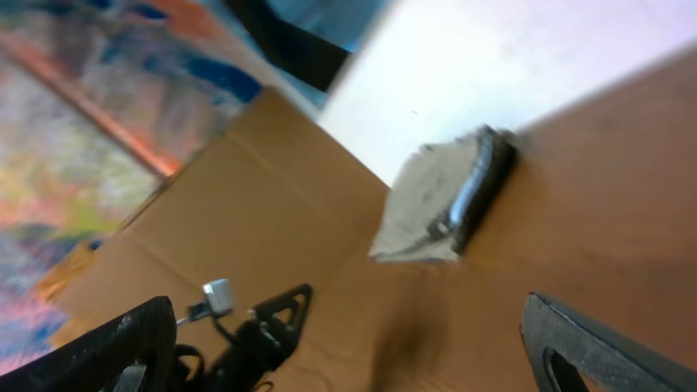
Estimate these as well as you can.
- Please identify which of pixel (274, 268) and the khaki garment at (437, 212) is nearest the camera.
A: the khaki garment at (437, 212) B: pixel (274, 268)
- A: the khaki garment at (437, 212)
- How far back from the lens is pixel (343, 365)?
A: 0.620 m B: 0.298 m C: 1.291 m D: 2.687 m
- A: 0.620 m
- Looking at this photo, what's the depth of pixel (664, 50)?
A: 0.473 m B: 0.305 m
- A: 0.473 m
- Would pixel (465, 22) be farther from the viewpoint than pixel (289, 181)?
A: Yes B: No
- B: No
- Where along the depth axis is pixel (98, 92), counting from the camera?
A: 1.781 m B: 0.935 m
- B: 0.935 m
